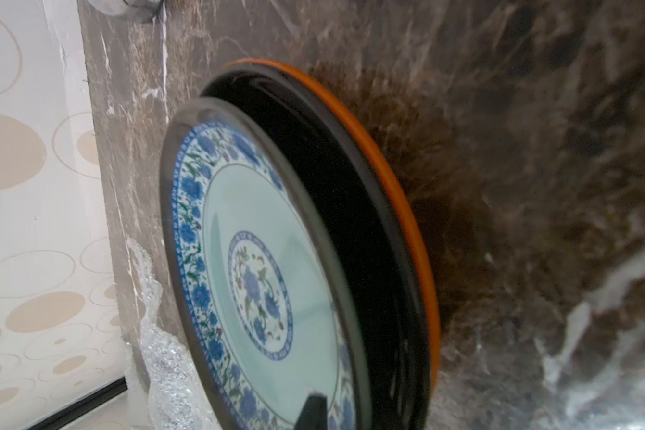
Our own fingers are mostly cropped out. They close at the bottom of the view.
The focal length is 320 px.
distance, fingertips to the blue-patterned plate located at (263,297) ... 6.0 cm.
